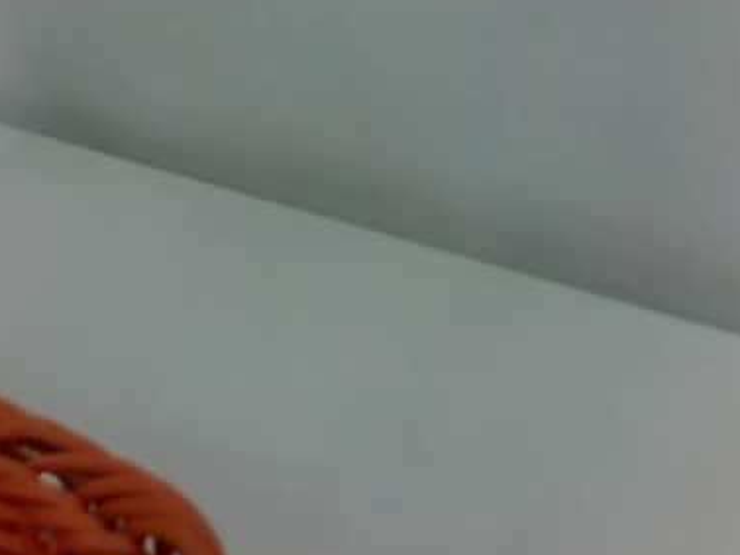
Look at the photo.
* **depth to the spot at 89,489:** 17.9cm
* **the spot at 709,36 depth (from camera):** 32.8cm
* **the spot at 717,102 observed depth:** 33.8cm
* **the spot at 224,361 depth (from camera):** 36.0cm
* **the spot at 370,328 observed depth:** 36.9cm
* **camera-to-spot at 397,302 distance:** 37.9cm
* **point-to-point distance the spot at 370,328–the spot at 89,489:** 19.6cm
* **Euclidean the spot at 311,403–the spot at 224,361:** 3.4cm
